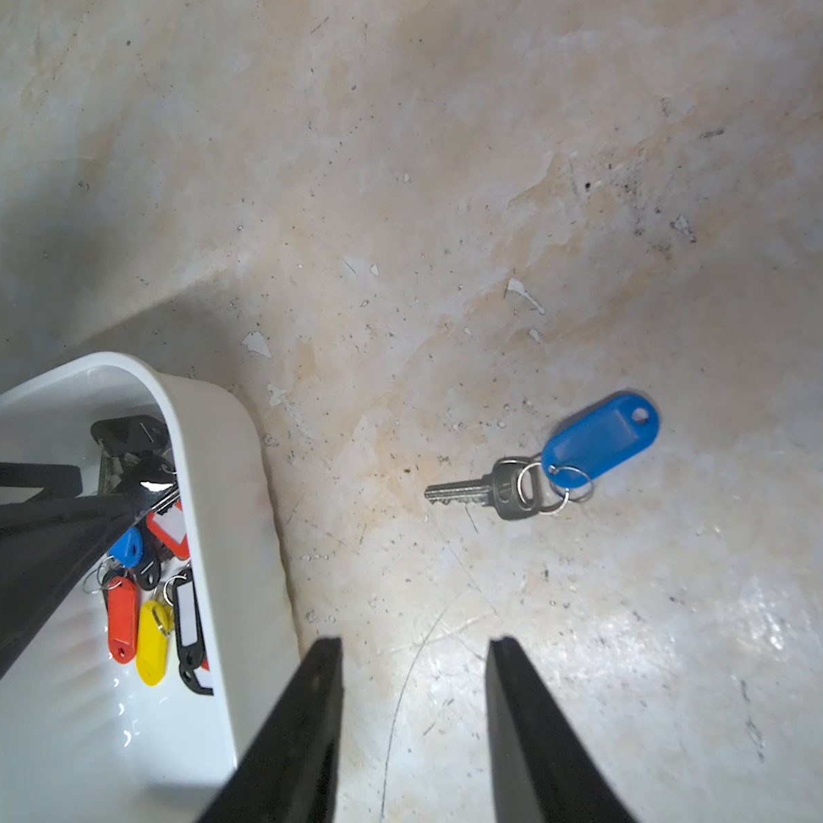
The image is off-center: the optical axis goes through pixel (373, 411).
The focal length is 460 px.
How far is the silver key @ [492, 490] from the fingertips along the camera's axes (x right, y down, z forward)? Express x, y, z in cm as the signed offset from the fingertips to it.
(4.3, -1.5, 10.7)

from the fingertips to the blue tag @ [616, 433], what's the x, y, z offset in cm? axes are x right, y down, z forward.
(8.8, -4.0, 8.9)

